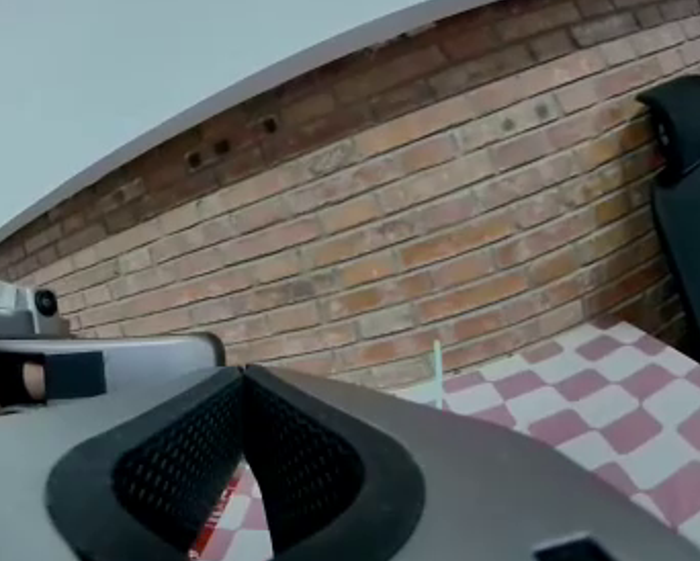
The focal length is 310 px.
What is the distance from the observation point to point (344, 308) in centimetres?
66.9

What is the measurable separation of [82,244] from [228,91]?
0.63 m

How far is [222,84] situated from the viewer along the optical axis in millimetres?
425

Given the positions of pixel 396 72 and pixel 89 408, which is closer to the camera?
pixel 89 408

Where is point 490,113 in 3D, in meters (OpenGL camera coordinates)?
(0.296, 0.310, -0.572)

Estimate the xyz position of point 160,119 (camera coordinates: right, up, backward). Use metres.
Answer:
(-0.333, 0.290, -0.437)

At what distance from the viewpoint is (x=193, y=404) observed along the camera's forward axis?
0.07 metres

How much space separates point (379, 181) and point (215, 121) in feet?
1.24

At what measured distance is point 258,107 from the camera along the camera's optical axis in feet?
1.85

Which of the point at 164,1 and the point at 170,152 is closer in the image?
the point at 164,1

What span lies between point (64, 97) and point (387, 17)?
697 millimetres

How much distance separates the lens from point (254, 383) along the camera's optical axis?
0.317 ft

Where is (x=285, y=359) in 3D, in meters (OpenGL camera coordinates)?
(-0.139, -0.181, -0.702)

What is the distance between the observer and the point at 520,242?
0.63 m

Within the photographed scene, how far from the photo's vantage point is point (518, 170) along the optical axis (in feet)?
1.96

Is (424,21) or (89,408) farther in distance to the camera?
(424,21)

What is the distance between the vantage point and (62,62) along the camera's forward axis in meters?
0.37

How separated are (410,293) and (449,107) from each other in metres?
0.37

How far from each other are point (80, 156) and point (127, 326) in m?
0.48

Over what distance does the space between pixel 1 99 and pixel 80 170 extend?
1.375ft

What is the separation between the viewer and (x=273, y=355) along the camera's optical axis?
2.299ft
